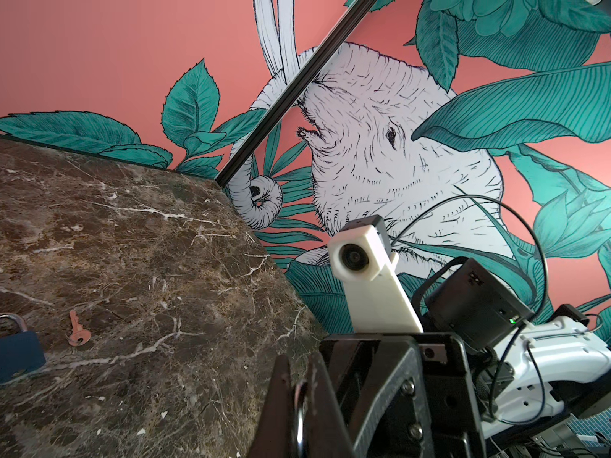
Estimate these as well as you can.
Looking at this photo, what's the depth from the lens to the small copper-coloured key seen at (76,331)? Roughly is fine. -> around 12 in
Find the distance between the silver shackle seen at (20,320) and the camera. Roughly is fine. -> around 10 in
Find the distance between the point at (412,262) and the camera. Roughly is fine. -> around 28 in
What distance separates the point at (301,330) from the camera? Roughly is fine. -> around 25 in
